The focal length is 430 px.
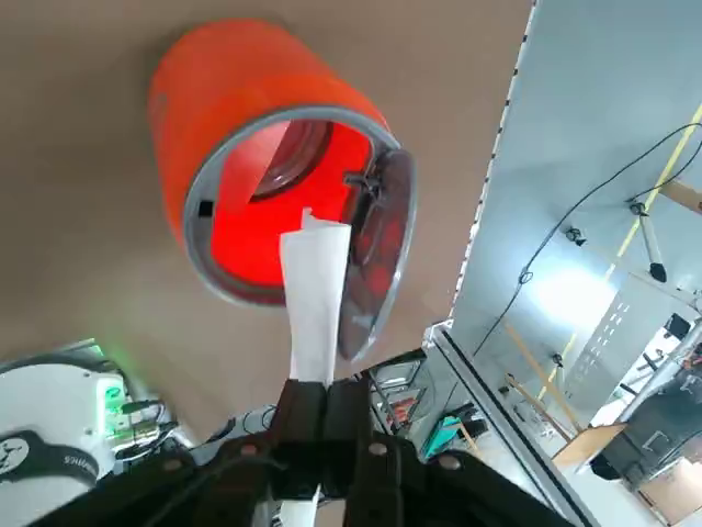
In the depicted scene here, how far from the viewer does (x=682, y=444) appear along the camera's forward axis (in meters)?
1.989

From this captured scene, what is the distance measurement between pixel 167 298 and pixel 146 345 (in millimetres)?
86

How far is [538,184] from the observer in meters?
1.861

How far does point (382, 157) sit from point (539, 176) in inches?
68.86

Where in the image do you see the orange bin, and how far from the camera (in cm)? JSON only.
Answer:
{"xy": [257, 99], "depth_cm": 25.1}

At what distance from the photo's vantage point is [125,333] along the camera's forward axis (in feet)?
1.788

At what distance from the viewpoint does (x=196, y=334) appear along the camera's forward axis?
0.596 meters

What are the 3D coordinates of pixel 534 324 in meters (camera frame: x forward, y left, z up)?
(2.689, -1.146, -0.359)

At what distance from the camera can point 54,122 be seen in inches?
14.62

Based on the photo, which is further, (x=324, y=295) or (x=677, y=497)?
(x=677, y=497)

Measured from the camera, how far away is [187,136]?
0.262m

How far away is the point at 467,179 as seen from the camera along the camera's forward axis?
24.44 inches

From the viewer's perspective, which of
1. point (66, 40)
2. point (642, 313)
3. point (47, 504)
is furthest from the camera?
point (642, 313)

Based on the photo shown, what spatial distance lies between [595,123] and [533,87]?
1.446 feet

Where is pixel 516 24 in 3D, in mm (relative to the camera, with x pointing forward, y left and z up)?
(493, -189, 285)

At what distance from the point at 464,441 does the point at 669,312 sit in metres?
1.590

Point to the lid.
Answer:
(383, 247)

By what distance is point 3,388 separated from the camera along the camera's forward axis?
48.6 centimetres

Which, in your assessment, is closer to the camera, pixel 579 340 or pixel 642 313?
pixel 642 313
